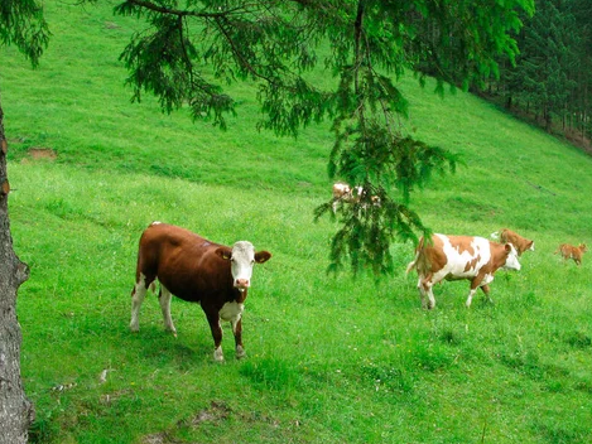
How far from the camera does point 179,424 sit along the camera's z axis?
23.2 feet

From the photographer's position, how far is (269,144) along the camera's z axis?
33.3m

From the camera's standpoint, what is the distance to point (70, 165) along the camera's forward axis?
24859mm

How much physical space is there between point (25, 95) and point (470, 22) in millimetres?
30887

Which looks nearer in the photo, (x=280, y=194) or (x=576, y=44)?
(x=280, y=194)

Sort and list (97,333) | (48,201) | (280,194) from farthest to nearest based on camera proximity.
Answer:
1. (280,194)
2. (48,201)
3. (97,333)

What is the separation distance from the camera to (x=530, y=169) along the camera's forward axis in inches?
1581

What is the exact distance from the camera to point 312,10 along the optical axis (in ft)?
21.4

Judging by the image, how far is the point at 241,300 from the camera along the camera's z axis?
9036 mm

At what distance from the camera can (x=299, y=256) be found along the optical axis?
15529 mm

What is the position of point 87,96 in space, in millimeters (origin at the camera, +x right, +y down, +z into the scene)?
(-10251, -6182, 33863)

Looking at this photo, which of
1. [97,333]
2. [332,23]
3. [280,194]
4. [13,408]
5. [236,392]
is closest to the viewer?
[13,408]

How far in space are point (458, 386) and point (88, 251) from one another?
764cm

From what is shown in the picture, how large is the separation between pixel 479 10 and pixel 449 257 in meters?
8.60

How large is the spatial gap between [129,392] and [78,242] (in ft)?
22.0

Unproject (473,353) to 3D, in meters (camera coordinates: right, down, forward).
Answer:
(2.82, 2.09, 10.49)

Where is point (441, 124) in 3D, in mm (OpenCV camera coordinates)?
(9601, -6465, 44213)

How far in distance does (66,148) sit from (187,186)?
23.1 ft

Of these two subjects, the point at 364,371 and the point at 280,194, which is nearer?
the point at 364,371

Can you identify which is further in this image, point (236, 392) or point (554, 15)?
point (554, 15)

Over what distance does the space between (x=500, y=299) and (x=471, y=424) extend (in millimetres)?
6184

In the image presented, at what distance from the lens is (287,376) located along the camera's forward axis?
27.4ft

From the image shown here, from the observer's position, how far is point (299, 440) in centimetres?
715
